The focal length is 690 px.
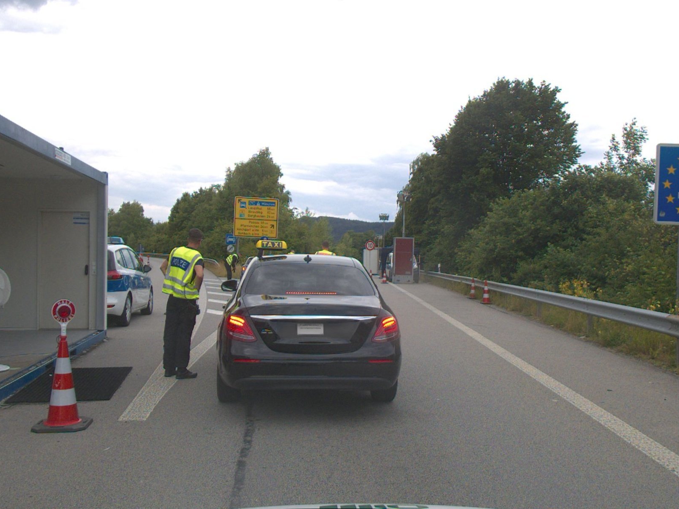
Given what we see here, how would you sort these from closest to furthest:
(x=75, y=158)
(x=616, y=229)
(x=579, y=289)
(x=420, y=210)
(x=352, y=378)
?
1. (x=352, y=378)
2. (x=75, y=158)
3. (x=579, y=289)
4. (x=616, y=229)
5. (x=420, y=210)

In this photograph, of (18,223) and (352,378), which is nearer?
(352,378)

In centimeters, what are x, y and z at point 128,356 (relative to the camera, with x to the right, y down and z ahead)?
(-309, 142, 1004)

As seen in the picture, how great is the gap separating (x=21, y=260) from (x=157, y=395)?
6.02m

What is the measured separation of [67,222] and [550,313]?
11.6 metres

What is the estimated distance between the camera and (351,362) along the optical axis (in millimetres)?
6139

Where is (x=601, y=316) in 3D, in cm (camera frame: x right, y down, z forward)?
(522, 118, 1368)

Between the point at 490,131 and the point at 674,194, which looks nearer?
the point at 674,194

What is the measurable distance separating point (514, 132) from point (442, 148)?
5.11 metres

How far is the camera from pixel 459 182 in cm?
4305

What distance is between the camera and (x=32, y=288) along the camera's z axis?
39.1 feet

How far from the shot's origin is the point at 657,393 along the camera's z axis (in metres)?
7.87

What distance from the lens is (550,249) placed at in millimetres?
21419

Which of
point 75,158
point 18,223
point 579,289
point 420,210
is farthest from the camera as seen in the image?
point 420,210

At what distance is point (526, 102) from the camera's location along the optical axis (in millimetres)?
41982

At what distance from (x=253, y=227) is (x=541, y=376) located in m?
44.1

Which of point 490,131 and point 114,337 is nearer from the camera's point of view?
point 114,337

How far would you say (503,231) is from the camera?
2528 centimetres

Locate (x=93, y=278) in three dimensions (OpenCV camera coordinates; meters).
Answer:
(-4.34, 0.40, 12.11)

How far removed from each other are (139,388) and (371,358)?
2923mm

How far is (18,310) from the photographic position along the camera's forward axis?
467 inches

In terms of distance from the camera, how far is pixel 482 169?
40152 millimetres

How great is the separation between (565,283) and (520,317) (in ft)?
4.70
